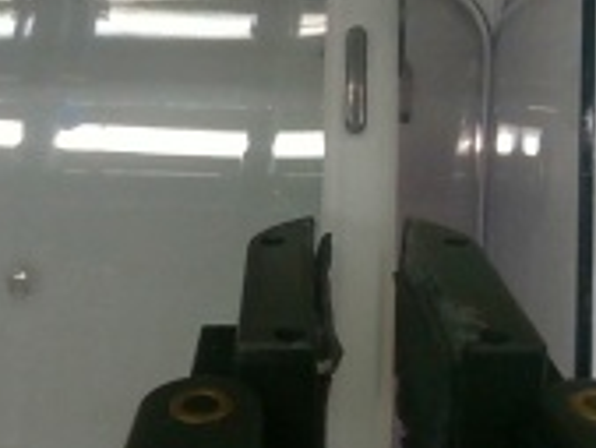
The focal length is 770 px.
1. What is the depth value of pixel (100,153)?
0.196 metres
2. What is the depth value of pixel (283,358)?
0.078 metres
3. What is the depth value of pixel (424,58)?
0.189 metres
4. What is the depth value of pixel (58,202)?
0.195 metres
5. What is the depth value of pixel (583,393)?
0.075 metres
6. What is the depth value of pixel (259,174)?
0.189 metres
